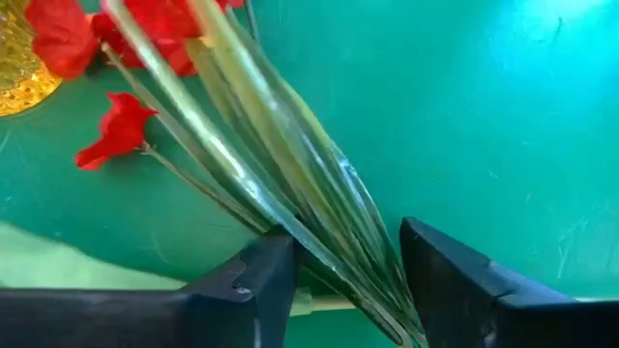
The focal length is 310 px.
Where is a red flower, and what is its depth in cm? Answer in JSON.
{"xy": [123, 122], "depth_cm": 10.0}
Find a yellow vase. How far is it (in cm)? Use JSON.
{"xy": [29, 83], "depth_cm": 10.4}
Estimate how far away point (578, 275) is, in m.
0.105
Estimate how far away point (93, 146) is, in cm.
10.1
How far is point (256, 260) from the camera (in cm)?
7.1
